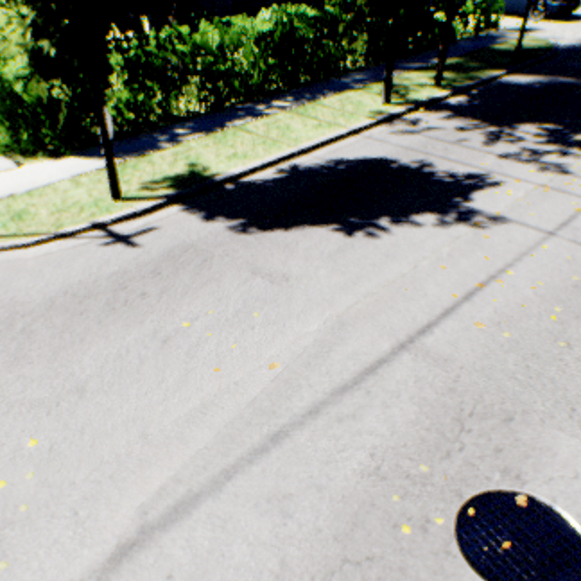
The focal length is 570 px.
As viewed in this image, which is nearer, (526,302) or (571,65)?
(526,302)

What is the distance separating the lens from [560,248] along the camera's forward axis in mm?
9311

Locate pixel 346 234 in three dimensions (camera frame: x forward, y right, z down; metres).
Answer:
(9.67, 0.91, -0.84)

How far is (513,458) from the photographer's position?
559 centimetres

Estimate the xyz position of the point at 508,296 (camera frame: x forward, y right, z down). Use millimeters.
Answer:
(8098, 2998, 147)

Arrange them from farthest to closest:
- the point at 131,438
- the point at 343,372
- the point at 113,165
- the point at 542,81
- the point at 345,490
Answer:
1. the point at 542,81
2. the point at 113,165
3. the point at 343,372
4. the point at 131,438
5. the point at 345,490

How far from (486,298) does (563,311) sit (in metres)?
0.99

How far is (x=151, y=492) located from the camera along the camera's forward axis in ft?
16.7

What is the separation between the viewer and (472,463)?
551 centimetres

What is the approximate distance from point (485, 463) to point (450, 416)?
0.68m

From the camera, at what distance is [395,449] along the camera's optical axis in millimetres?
5647

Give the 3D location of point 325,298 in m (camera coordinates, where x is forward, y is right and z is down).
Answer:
(8.01, 0.48, 0.16)

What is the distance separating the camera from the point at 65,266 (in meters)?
8.62

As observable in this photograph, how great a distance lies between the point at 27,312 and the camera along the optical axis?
7574mm

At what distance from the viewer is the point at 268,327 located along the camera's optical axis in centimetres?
740

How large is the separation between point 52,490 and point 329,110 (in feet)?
39.8

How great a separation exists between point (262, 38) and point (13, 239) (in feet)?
29.8

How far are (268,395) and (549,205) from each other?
7.03 metres

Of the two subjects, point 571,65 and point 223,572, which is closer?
point 223,572

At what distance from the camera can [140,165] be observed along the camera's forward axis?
11835mm

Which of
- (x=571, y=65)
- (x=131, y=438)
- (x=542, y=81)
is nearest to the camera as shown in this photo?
(x=131, y=438)

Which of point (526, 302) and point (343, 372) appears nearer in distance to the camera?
point (343, 372)

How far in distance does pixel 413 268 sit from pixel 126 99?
7697mm
